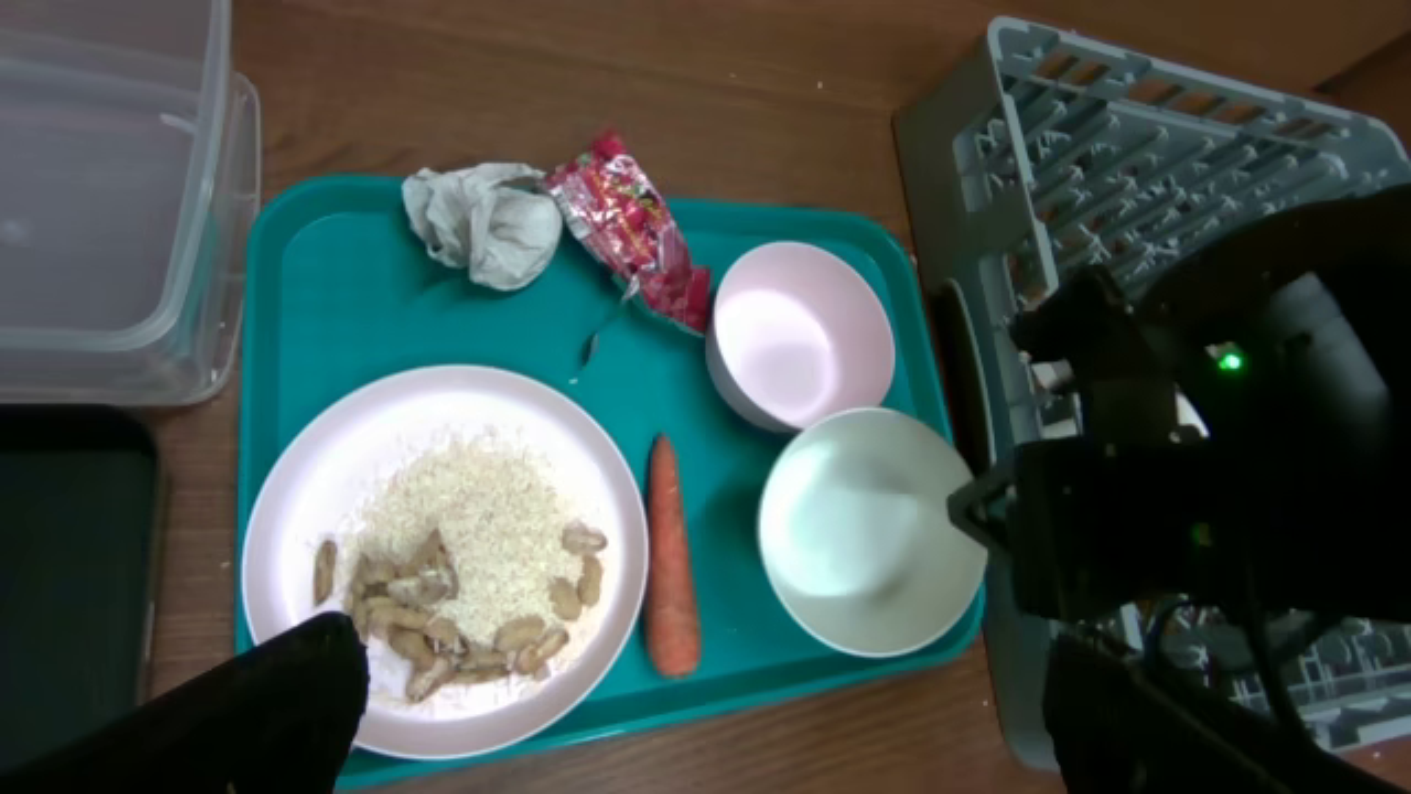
The breadth of the white tissue at (488, 223) is about 7.5 centimetres.
The depth of the white plate at (389, 420) is 35.8 centimetres.
